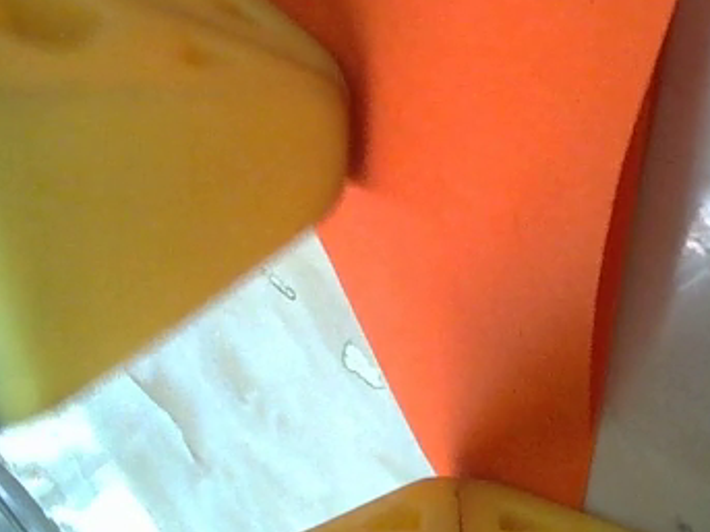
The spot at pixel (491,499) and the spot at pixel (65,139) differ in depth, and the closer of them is the spot at pixel (65,139).
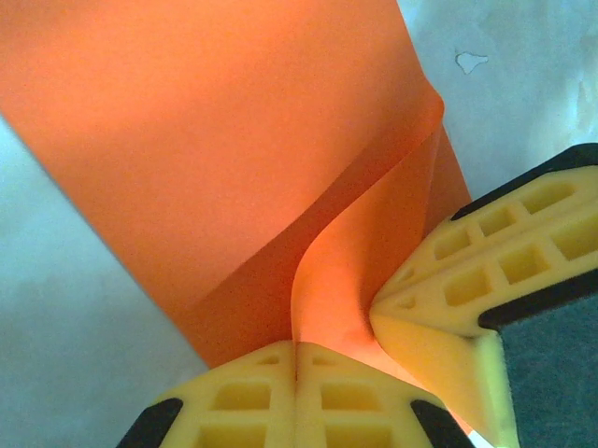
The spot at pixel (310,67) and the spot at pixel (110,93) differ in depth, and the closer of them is the spot at pixel (110,93).
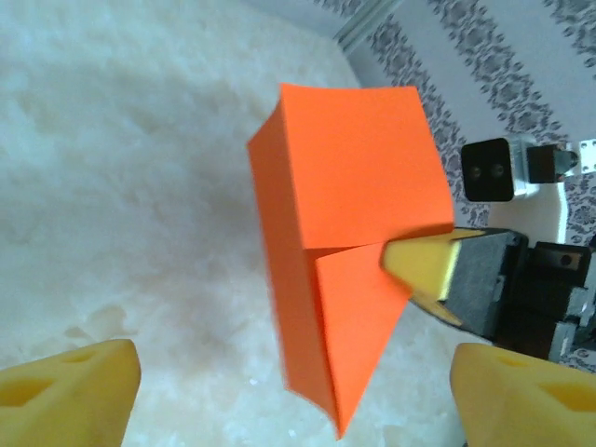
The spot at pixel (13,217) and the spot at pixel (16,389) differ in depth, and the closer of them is the spot at pixel (16,389).
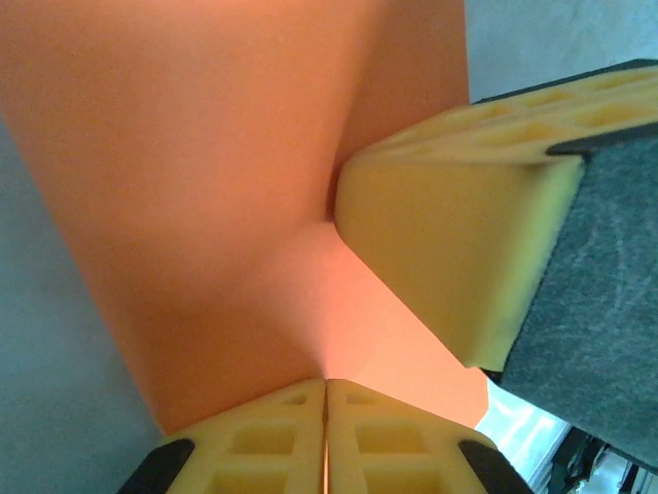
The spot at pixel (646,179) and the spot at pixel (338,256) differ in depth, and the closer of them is the spot at pixel (646,179).
